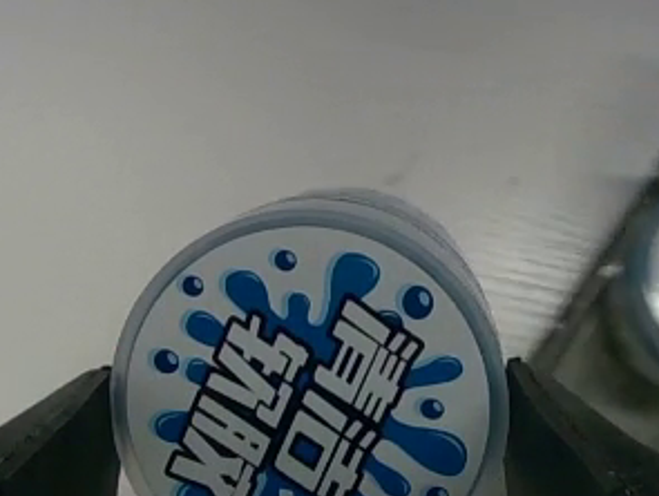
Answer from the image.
Input: Is the separation between the canister located at <307, 445> and the camera under 20 centimeters? (Y/N)
Output: Y
Input: Which sits further from the lens, the point at <139, 208> or the point at <651, 340>?
Output: point at <139, 208>
Input: ok so the point at <523, 479> and the point at <646, 394>, which one is further away from the camera in this shot
Output: point at <646, 394>
Input: Depth reading at the point at <485, 54>? (Unit: centimeters) No need to be exact.
Output: 35
Input: At what distance from the camera does the point at <590, 148> appear? (Unit: centimeters) No need to be exact.
Output: 34
Input: What's the z-distance of the point at <153, 65> from the camera? (Unit: centimeters) No need to be exact.
Output: 37
Input: If you measured straight from the point at <523, 479> to the canister located at <307, 445> with a ruler, what would you get? (Unit: centimeters) No need to be exact.
Output: 3
Input: Please give distance of the point at <139, 208> from the point at <153, 65>. (Unit: centimeters) No need to be exact.
Output: 6
